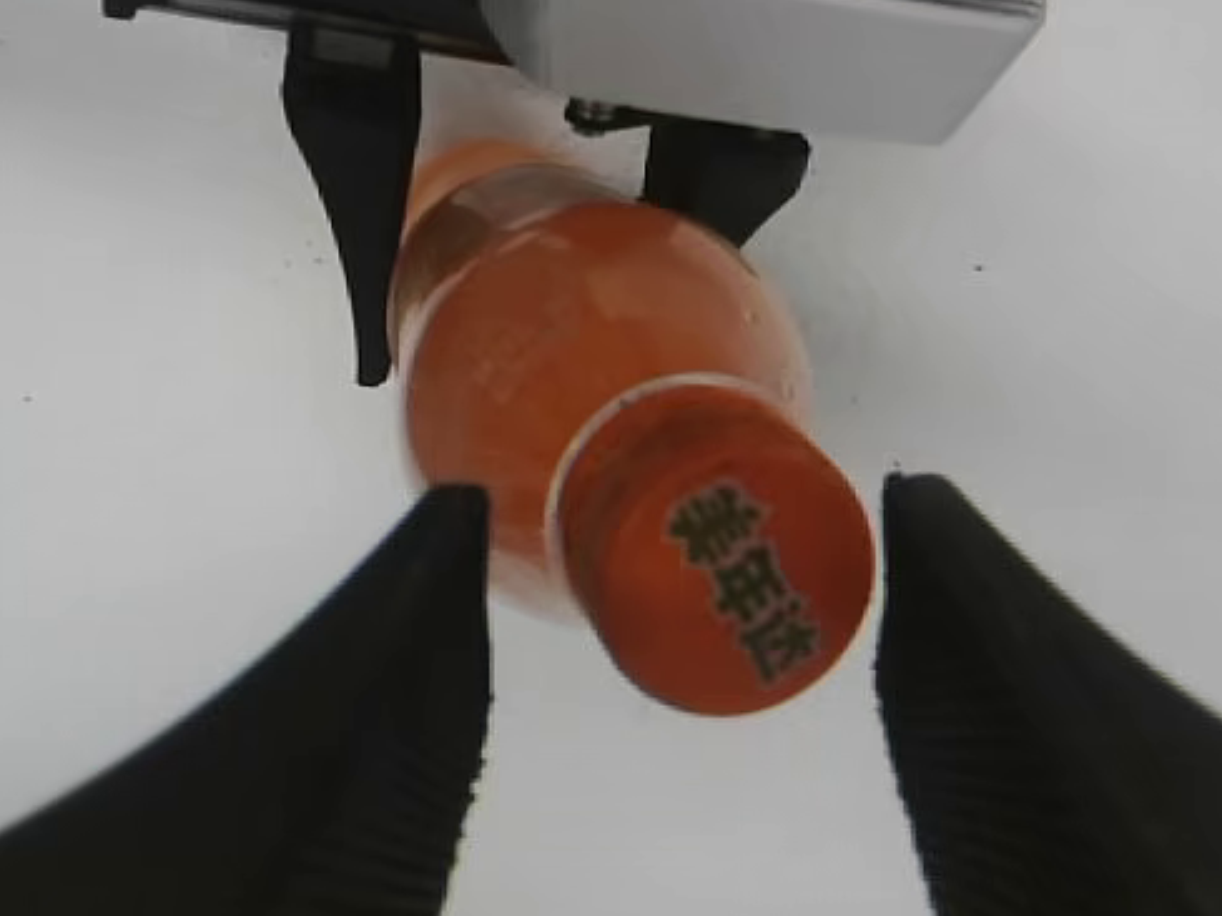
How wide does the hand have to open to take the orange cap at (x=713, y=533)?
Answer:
3.2 cm.
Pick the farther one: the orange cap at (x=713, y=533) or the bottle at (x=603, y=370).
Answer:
The bottle.
